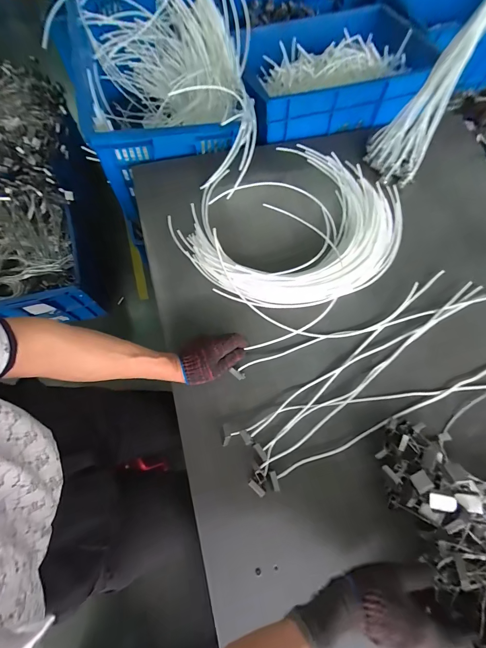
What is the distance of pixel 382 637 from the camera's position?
0.37 meters

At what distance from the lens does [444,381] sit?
0.59 m

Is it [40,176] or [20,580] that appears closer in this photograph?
[20,580]

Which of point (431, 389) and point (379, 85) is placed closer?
point (431, 389)

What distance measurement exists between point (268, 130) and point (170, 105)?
36.3cm

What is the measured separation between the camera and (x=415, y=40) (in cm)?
74.8

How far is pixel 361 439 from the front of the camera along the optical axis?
0.55 metres

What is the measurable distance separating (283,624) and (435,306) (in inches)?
24.49

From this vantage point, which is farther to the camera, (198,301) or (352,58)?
(352,58)

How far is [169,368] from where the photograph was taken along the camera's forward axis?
0.52 meters

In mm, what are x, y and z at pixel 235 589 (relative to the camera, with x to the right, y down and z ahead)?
(-12, 437, 471)

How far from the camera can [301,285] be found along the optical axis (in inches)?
24.27

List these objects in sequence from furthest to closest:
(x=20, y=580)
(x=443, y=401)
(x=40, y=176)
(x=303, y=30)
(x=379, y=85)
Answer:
(x=40, y=176), (x=303, y=30), (x=379, y=85), (x=443, y=401), (x=20, y=580)

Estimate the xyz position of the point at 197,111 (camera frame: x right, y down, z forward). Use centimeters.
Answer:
(-12.9, -60.4, 81.3)

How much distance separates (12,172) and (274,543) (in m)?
1.40

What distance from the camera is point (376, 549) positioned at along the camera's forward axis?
1.553ft

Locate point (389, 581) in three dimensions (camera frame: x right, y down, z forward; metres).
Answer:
(0.200, 0.353, 0.392)

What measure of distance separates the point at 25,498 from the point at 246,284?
48.5cm

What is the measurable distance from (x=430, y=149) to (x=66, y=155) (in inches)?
48.51

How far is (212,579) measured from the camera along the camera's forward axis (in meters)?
0.47

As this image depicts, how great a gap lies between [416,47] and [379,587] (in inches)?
46.30

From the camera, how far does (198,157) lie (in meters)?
0.75

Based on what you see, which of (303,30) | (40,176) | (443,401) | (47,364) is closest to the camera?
(47,364)
